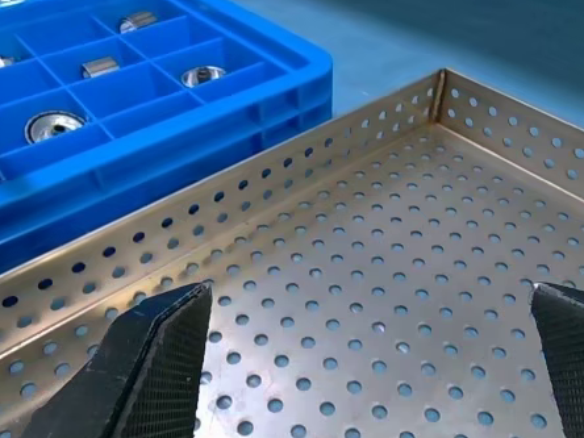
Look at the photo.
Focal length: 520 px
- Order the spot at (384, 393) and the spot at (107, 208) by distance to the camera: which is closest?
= spot at (384, 393)
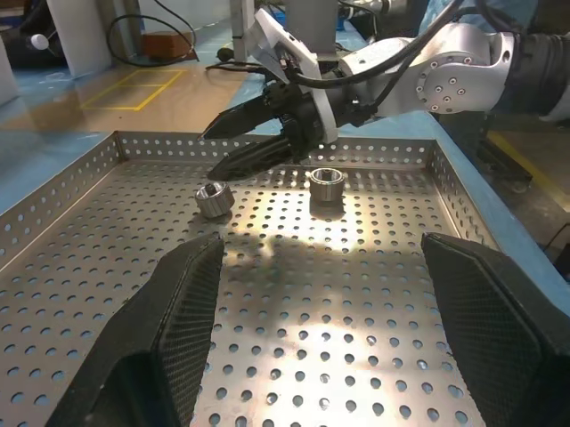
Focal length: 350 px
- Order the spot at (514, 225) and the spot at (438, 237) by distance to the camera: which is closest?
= spot at (438, 237)
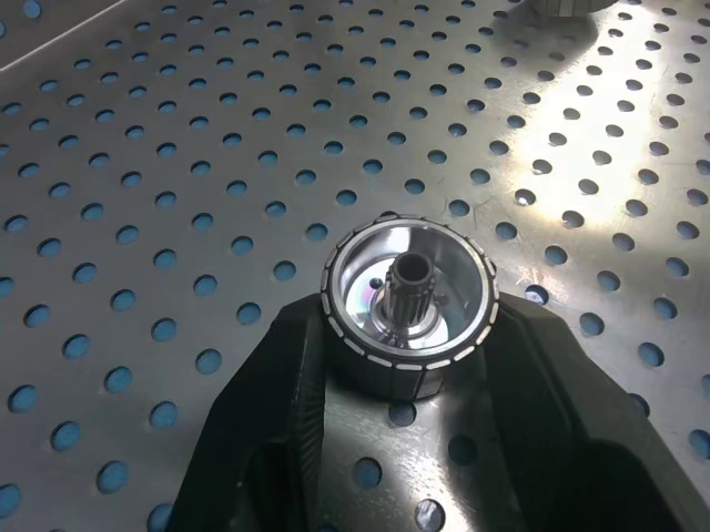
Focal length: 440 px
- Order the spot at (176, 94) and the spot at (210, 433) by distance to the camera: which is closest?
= spot at (210, 433)
